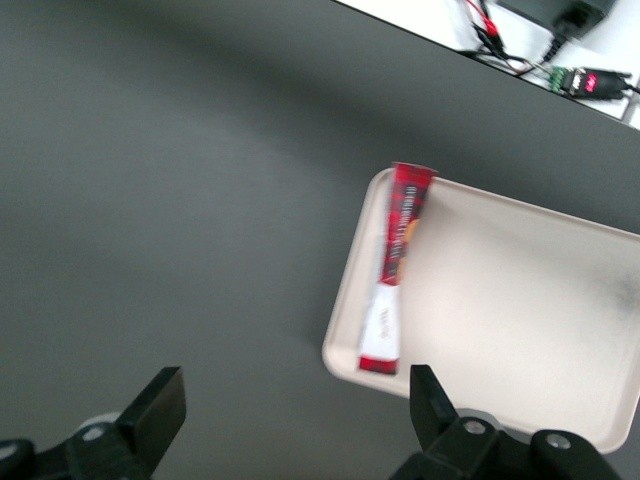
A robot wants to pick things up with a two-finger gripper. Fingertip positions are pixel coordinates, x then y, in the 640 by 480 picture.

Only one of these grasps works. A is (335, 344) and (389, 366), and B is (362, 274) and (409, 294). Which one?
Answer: B

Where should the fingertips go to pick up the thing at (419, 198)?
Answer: [[366, 264], [409, 272]]

